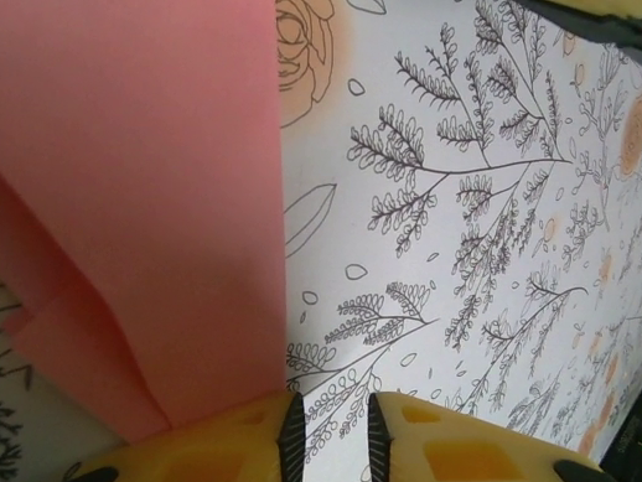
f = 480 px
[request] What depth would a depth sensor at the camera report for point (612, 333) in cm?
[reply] 29.0 cm.
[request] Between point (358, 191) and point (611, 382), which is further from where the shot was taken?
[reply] Point (611, 382).
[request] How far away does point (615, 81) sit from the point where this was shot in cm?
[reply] 19.1 cm.
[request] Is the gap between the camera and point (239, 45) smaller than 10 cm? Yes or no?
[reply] Yes.
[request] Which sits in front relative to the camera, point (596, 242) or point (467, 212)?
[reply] Point (467, 212).
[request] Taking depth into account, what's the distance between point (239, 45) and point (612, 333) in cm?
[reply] 30.3 cm.
